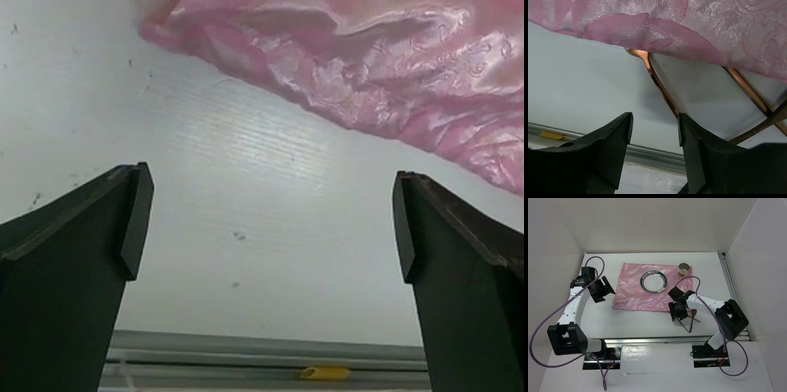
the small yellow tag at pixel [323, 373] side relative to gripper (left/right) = Right.
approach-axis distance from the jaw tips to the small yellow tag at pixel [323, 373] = 4.5 centimetres.
